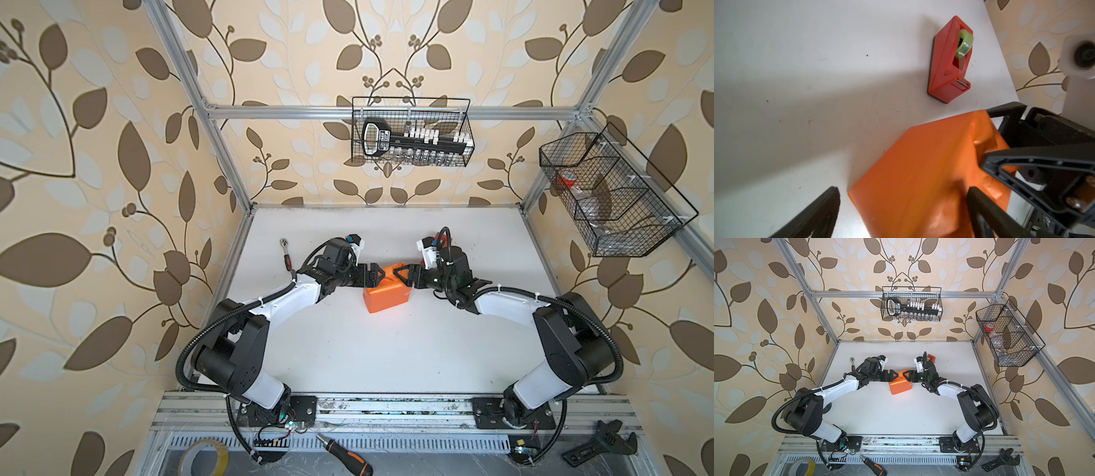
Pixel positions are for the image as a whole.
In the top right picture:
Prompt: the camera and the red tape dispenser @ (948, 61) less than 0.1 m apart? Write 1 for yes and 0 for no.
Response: 0

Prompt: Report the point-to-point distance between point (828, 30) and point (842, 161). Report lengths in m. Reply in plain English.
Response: As the crow flies, point (828, 30) to point (842, 161) is 0.186 m.

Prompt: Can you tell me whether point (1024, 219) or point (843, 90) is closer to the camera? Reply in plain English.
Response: Comparing point (1024, 219) and point (843, 90), the smaller distance from the camera belongs to point (843, 90).

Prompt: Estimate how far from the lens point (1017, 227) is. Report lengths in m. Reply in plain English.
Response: The depth of point (1017, 227) is 0.060 m.

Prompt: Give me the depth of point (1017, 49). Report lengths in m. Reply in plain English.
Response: The estimated depth of point (1017, 49) from the camera is 0.540 m.

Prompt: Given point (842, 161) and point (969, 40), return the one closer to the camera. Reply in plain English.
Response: Between point (842, 161) and point (969, 40), the one that comes first in depth is point (842, 161).

